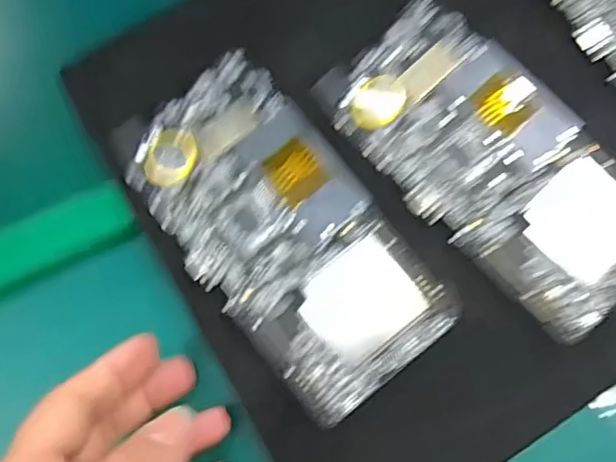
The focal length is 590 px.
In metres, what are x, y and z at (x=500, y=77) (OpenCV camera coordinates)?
(0.085, -0.068, 0.255)

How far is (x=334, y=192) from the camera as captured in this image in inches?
10.01

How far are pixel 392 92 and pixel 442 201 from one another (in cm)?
5.3

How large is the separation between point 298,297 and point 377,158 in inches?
2.75

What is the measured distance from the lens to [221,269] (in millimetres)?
252

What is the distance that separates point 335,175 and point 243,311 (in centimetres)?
7.0

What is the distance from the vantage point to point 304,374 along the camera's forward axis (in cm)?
24.4

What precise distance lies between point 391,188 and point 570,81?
0.10 meters

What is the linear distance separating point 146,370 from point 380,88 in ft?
0.51

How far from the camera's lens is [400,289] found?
242 millimetres

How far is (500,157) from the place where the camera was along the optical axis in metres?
0.25

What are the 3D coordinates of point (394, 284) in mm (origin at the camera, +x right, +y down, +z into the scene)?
(36, 22, 242)

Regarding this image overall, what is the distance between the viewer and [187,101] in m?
0.27

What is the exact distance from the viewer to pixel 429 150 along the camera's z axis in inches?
10.08

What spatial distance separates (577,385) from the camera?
0.25 meters

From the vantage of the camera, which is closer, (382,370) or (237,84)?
(382,370)

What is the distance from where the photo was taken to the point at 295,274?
0.25 metres

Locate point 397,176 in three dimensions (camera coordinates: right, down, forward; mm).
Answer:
(39, -24, 257)

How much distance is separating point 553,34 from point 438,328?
0.15m
